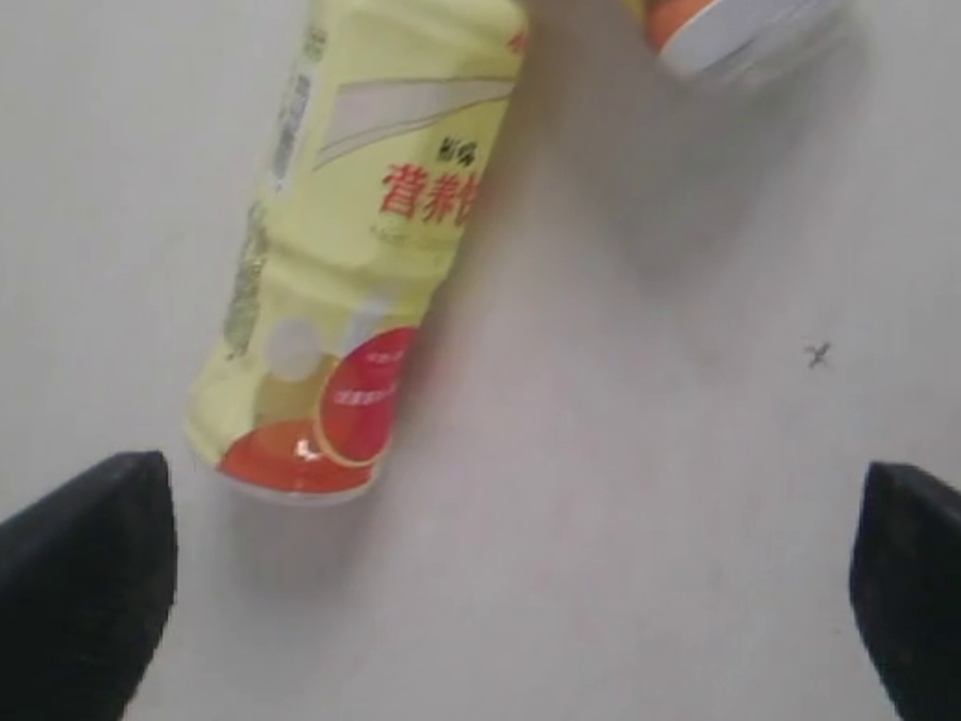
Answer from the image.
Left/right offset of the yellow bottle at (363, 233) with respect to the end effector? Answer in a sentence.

Taken left-right from the claw, the yellow bottle at (363, 233) is located 4.4 centimeters left.

